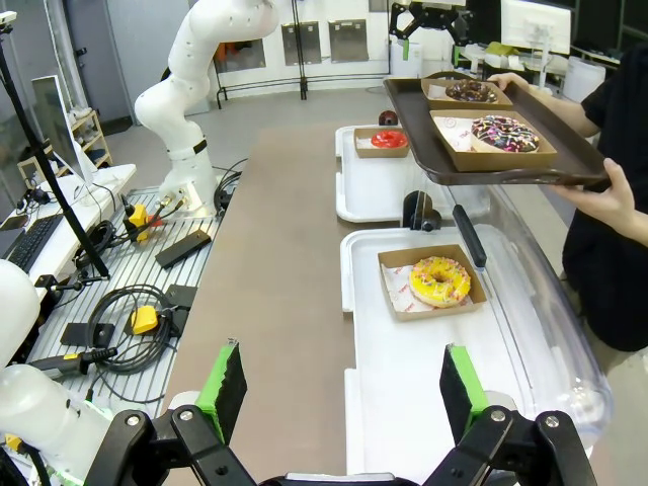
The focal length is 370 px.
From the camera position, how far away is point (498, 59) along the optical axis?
246.3 cm

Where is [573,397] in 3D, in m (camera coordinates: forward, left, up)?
(0.246, -0.213, -0.125)

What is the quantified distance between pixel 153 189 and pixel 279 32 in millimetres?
3218

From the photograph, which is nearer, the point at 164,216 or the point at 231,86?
the point at 164,216

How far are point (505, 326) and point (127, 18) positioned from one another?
14.768 ft

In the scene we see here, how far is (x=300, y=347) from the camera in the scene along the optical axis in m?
0.513

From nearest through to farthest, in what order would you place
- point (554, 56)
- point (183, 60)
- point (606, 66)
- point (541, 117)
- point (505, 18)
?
point (541, 117) → point (183, 60) → point (505, 18) → point (554, 56) → point (606, 66)

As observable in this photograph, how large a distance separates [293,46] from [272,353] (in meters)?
3.970

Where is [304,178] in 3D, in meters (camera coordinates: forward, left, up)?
(0.862, 0.049, 0.174)

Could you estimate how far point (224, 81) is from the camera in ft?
12.621

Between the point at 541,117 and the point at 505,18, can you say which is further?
the point at 505,18

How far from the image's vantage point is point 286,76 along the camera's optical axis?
3.848 metres

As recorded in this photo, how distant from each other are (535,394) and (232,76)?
4.335m

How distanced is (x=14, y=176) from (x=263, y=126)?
2238mm

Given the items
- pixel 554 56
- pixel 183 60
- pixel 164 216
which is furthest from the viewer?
pixel 554 56

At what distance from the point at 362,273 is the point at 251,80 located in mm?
3931

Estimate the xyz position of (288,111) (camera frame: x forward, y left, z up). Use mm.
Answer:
(3440, 364, 1383)

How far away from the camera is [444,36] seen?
3644 millimetres

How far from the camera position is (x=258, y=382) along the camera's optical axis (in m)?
0.473

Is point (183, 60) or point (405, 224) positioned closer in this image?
point (405, 224)

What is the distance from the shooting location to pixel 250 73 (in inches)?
149.56

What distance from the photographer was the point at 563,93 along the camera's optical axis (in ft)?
8.241

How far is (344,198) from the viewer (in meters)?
0.742
